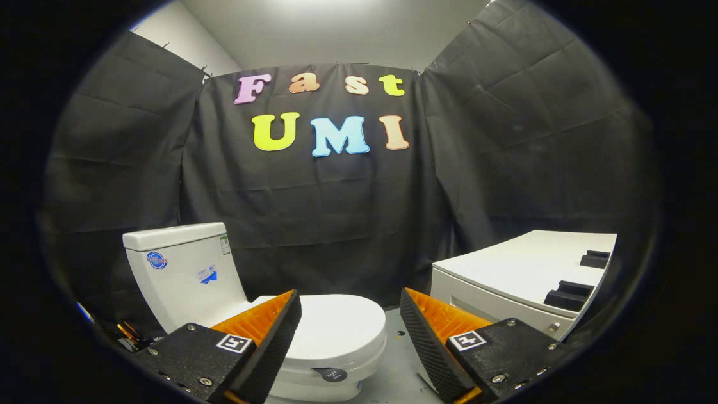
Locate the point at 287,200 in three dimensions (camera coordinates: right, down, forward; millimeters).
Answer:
(-404, -9, 1149)

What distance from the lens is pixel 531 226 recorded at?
676 mm

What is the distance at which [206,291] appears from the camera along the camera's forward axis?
392mm

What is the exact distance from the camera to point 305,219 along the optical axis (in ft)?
3.808

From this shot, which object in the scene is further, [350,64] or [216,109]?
[350,64]

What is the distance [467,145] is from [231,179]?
1.405 meters

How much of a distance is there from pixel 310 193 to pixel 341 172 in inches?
9.01

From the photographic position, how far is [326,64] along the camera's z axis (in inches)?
52.04

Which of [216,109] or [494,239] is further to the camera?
[216,109]

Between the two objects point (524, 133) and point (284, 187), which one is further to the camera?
point (284, 187)

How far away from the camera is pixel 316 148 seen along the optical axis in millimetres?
1227

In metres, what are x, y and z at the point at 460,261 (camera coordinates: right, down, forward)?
(0.217, 0.145, 0.395)

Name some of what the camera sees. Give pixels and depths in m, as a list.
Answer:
- white cabinet (514, 280): 0.241 m

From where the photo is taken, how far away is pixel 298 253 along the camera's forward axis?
112.7 centimetres

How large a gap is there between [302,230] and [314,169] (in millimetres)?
413

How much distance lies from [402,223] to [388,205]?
0.532 ft

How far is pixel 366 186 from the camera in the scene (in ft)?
4.164

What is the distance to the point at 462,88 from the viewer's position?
42.07 inches
